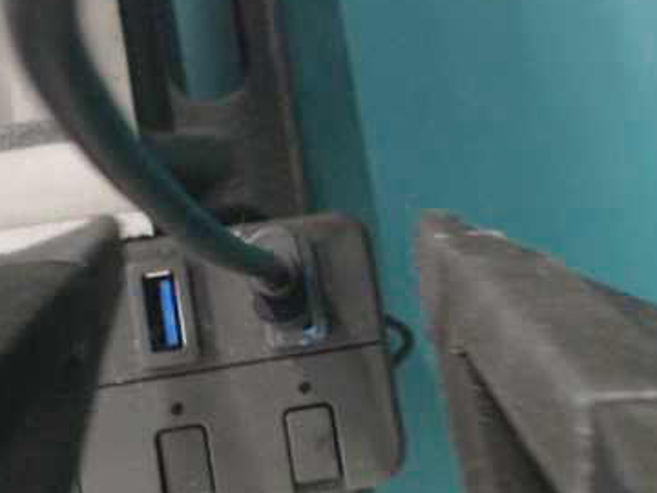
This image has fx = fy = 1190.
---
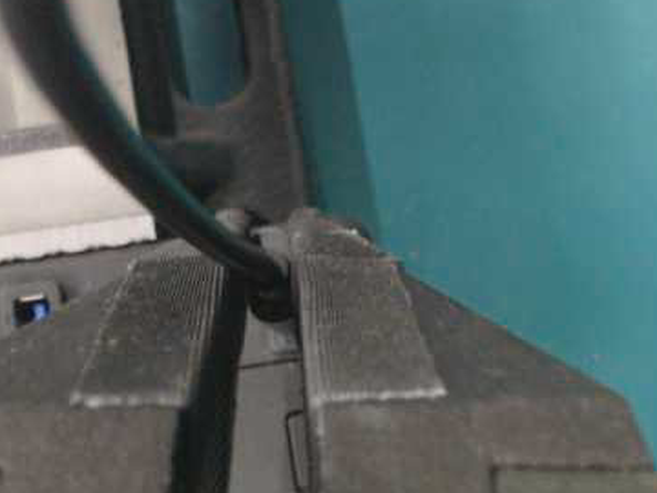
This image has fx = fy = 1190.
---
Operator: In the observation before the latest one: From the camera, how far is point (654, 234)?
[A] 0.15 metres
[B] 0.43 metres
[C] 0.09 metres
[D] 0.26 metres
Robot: [D] 0.26 metres
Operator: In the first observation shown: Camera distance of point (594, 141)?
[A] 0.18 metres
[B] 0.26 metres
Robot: [B] 0.26 metres
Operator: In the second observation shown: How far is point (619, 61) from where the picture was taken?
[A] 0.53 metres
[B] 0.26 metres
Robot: [B] 0.26 metres
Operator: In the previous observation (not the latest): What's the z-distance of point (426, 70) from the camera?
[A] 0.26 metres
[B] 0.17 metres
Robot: [A] 0.26 metres
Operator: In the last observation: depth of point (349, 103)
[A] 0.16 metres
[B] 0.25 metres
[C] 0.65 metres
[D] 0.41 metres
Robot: [B] 0.25 metres
